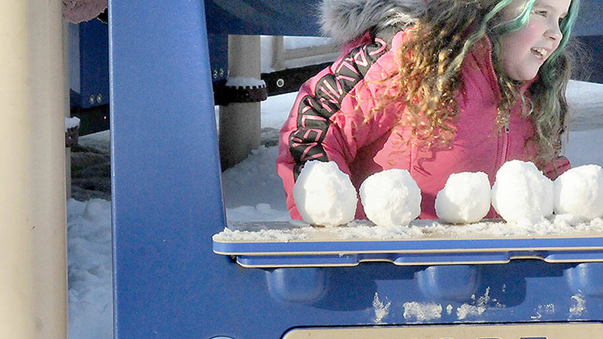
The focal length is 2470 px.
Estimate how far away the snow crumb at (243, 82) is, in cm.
840.2
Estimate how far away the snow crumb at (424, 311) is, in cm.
337.1
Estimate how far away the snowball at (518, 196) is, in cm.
338.0
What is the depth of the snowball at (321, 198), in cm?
336.6
